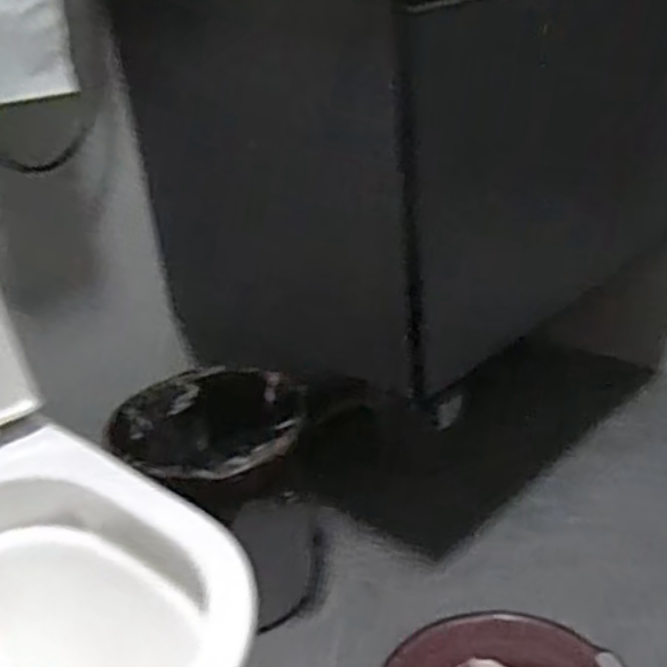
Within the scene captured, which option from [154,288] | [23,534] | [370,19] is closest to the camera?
[23,534]

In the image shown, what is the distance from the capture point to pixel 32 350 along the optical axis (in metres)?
1.12

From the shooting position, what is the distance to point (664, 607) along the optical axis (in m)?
1.07

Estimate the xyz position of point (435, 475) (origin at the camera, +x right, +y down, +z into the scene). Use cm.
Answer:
(14.8, 20.7, 121.9)

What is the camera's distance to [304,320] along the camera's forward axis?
1.32m

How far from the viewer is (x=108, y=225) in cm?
117.7

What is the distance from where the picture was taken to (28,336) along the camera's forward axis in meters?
1.11

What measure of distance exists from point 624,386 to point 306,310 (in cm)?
56.6

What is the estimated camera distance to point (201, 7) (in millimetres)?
1140

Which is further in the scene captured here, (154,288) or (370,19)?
(154,288)

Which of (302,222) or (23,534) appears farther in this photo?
(302,222)

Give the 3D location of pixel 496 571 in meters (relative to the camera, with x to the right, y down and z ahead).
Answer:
(0.233, 0.339, 1.178)

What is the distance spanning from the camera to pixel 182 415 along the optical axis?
1168mm

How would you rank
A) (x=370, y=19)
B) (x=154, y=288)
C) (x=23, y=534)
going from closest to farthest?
(x=23, y=534) → (x=370, y=19) → (x=154, y=288)

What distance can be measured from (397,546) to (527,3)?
0.74m

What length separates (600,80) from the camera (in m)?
1.18

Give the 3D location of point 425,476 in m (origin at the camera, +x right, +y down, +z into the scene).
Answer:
(0.135, 0.209, 1.218)

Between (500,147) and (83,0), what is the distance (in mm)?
547

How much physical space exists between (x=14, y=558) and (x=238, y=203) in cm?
63.5

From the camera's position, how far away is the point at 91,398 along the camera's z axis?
1204mm

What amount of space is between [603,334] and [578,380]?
9.1 cm

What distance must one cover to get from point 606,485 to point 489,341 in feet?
1.02
